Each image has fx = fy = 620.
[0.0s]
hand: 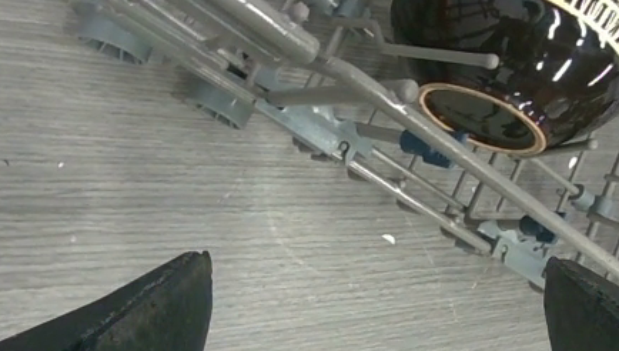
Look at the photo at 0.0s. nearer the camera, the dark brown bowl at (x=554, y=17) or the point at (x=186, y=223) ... the dark brown bowl at (x=554, y=17)
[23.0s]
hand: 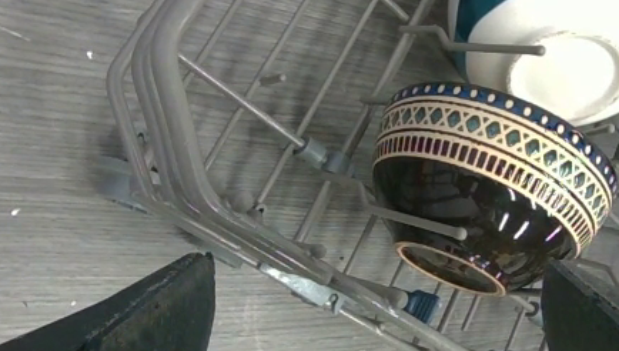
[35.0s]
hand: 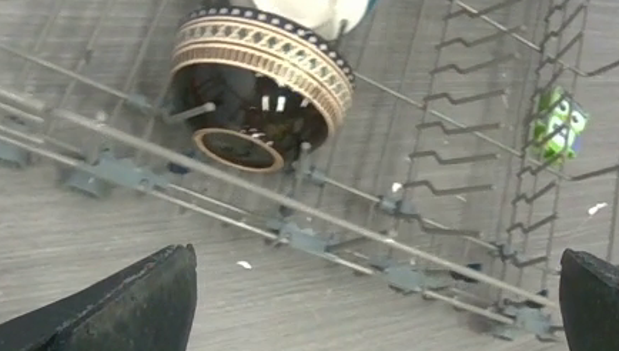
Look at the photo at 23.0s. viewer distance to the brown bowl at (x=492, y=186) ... 22.8 centimetres
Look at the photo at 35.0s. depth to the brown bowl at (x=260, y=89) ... 33.6 centimetres
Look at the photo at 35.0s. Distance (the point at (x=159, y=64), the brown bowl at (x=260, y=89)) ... 14.5 centimetres
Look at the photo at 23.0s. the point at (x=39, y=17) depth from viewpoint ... 27.1 centimetres
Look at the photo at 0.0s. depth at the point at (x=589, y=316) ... 10.8 centimetres
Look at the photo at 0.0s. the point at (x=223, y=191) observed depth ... 28.3 centimetres
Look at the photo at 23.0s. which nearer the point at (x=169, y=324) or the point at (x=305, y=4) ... the point at (x=169, y=324)
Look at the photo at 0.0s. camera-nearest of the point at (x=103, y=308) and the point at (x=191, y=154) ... the point at (x=103, y=308)
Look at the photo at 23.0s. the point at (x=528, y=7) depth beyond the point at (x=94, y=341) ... 16.5 centimetres
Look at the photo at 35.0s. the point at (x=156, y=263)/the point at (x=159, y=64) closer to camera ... the point at (x=156, y=263)
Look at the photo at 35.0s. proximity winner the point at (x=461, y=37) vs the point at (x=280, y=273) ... the point at (x=280, y=273)
